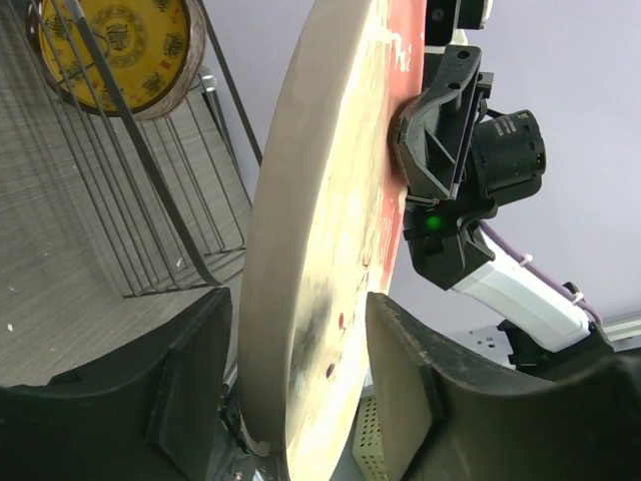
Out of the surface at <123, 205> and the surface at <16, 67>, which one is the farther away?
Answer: I think the surface at <123, 205>.
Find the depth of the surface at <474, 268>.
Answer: Depth: 0.404 metres.
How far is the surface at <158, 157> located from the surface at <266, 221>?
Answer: About 0.519 metres, straight-line.
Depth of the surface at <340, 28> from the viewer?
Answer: Somewhere near 0.096 metres.
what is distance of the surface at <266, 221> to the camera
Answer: I'd say 0.085 metres.
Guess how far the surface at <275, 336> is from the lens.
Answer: About 0.087 metres from the camera.
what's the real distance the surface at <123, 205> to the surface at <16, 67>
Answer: That's roughly 0.158 metres.
